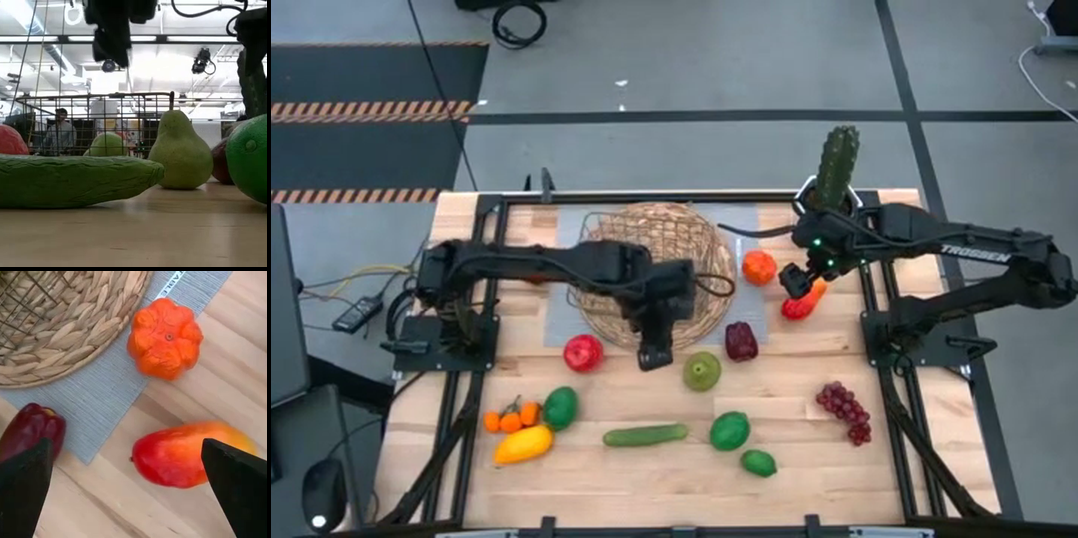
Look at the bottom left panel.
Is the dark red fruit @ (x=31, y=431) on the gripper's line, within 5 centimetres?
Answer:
no
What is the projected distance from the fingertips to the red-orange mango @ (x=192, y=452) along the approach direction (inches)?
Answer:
Still 3.9 inches.
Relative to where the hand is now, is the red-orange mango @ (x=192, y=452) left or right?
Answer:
That's right.
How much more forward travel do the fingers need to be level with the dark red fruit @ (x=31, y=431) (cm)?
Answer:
13.2 centimetres from the fingertips.
